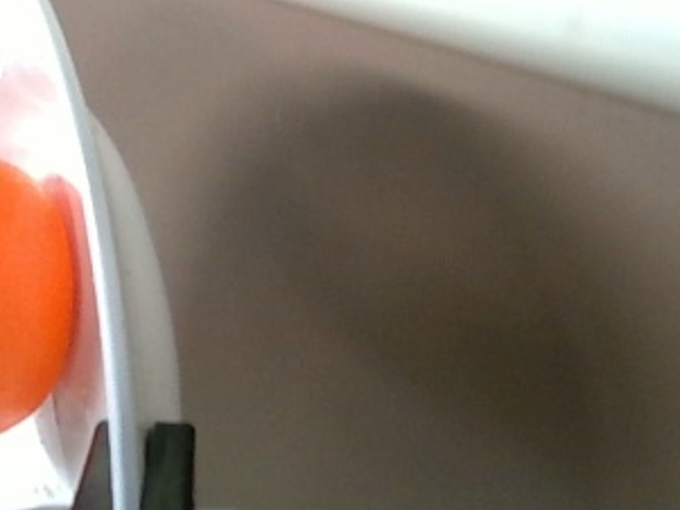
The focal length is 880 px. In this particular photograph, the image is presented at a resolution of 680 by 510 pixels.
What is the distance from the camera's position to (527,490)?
0.697ft

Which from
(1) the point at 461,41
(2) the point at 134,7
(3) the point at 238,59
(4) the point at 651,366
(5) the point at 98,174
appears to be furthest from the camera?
(2) the point at 134,7

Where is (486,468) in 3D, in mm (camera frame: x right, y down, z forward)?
(34, 50, 221)

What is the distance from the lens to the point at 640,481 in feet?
0.62

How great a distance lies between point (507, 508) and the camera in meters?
0.22

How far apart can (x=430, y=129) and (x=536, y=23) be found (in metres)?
0.04

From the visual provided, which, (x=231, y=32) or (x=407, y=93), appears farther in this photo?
(x=231, y=32)

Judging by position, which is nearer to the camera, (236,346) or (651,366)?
(651,366)

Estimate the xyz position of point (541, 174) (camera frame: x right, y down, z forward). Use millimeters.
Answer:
(44, -18, 201)

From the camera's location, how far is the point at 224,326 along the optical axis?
31.1cm

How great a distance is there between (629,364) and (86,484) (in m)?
0.11

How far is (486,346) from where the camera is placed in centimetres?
21.9

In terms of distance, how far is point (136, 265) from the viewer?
15.2 cm

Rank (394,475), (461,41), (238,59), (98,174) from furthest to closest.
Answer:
(238,59) → (394,475) → (461,41) → (98,174)

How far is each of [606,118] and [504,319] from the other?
53 mm

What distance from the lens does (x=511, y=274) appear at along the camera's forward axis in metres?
0.21

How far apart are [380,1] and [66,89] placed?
0.12 meters

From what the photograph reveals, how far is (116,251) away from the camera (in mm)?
149

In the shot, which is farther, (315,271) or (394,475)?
(315,271)

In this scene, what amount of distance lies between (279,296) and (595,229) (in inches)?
4.63

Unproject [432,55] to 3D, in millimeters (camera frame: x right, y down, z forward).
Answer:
(23, -51, 223)

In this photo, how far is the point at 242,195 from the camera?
29.6 centimetres

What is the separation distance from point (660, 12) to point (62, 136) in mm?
139
